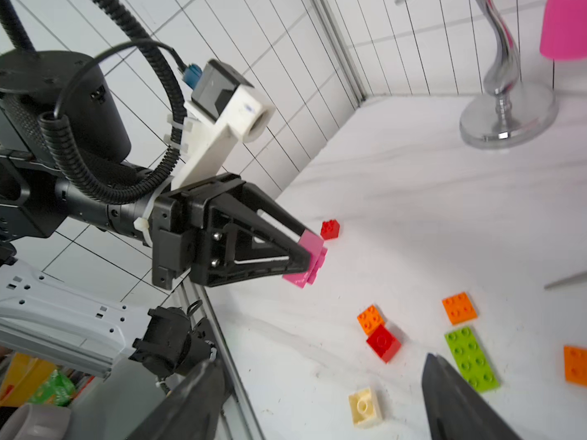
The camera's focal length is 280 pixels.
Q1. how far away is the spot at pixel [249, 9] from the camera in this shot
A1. Its depth is about 69.3 centimetres.

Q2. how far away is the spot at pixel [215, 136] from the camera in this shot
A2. Its depth is about 19.6 centimetres.

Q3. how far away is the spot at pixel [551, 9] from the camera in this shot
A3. Its depth is about 30.5 centimetres.

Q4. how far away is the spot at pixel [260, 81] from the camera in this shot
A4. Its depth is about 75.4 centimetres.

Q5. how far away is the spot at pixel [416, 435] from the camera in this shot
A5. Its depth is about 29.8 centimetres.

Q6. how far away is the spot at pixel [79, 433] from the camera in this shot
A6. Its depth is about 66.6 centimetres.

